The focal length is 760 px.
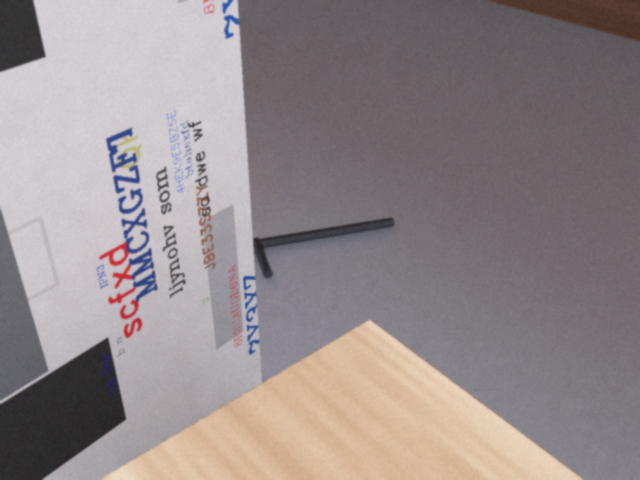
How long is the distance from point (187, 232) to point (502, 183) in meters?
0.173

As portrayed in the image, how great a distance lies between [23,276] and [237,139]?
4.8 centimetres

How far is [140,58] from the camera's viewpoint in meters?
0.122

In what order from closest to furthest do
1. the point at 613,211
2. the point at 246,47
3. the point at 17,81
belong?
the point at 17,81, the point at 613,211, the point at 246,47

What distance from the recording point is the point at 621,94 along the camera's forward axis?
0.353 m

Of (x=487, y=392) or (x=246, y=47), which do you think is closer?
(x=487, y=392)

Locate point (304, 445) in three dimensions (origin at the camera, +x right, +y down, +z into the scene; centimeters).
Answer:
(-0.2, 3.2, 11.9)

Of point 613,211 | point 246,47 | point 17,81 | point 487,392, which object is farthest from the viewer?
point 246,47

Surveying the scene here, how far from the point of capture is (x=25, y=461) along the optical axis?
0.137 meters

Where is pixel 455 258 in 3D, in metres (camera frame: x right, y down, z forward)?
(0.045, 0.006, 0.251)

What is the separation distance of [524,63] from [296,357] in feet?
0.769

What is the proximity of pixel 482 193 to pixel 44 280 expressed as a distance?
0.631 feet

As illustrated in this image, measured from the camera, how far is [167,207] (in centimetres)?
13.9

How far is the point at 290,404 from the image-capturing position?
4.94 inches

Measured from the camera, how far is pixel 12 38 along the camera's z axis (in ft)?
0.341

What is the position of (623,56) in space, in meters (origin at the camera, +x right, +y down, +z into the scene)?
(0.155, -0.094, 0.389)

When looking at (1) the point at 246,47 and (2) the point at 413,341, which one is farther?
(1) the point at 246,47

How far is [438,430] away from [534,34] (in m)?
0.340

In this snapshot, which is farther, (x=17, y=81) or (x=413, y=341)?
(x=413, y=341)

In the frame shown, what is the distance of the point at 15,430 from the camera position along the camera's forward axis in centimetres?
13.3

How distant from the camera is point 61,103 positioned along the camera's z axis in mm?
114

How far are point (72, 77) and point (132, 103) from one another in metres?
0.012

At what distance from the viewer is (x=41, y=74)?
4.31 inches
